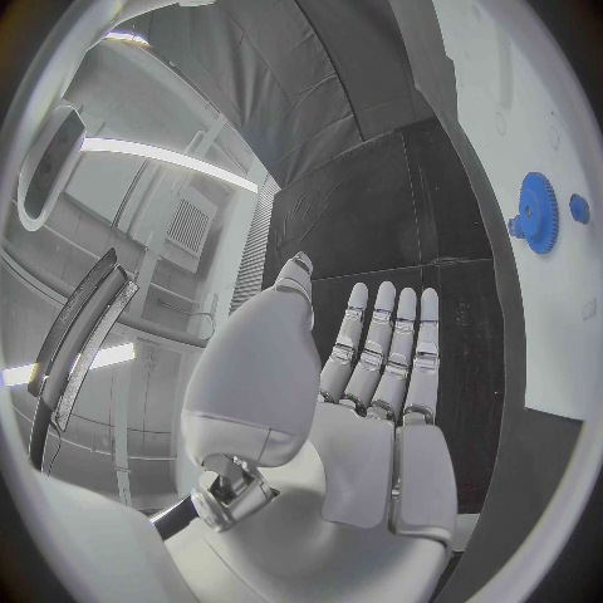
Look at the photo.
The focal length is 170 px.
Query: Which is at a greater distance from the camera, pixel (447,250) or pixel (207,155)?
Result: pixel (207,155)
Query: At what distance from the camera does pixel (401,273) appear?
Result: around 25.4 inches
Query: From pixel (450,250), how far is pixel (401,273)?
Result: around 8.9 inches
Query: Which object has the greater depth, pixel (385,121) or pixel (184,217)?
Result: pixel (184,217)
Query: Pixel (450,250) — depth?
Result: around 20.9 inches
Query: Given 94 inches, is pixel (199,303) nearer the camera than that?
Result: yes
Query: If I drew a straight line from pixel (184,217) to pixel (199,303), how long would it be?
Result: around 33.7 inches
